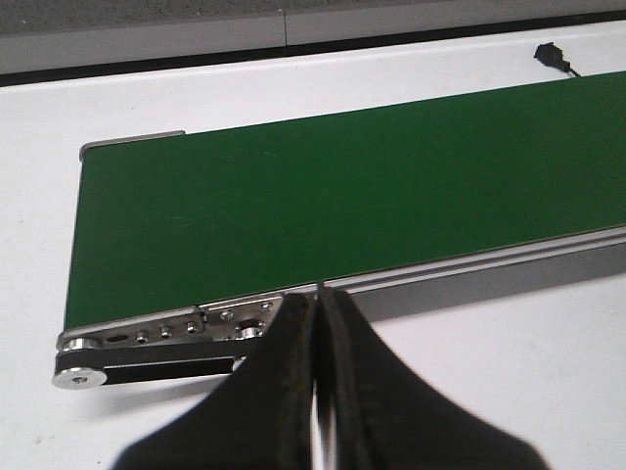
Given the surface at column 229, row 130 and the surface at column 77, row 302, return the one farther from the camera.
The surface at column 229, row 130.
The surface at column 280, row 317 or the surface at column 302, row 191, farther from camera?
The surface at column 302, row 191.
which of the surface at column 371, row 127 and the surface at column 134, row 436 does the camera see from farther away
The surface at column 371, row 127.
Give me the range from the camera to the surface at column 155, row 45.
0.523 meters.
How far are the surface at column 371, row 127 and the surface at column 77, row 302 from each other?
0.238 meters.
